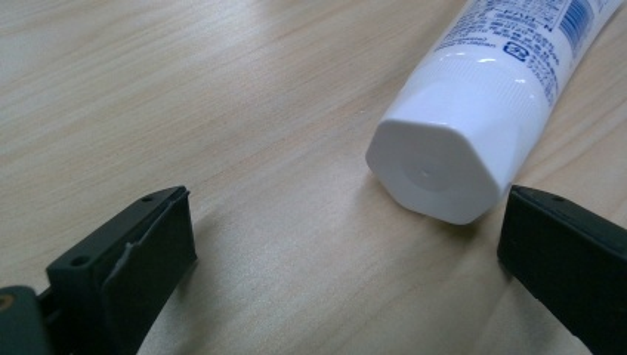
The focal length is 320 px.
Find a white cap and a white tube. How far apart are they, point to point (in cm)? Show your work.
White cap: at (435, 167), depth ≈ 8.1 cm
White tube: at (479, 111), depth ≈ 7.4 cm
Difference in the image plane ≈ 1.5 cm
Depth difference = 8.1 − 7.4 = 0.7 cm
Distance = √(difference in the image plane² + depth difference²) = √(1.5² + 0.7²) = 1.7 cm
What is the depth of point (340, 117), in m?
0.12
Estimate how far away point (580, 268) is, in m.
0.06
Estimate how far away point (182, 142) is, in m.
0.12
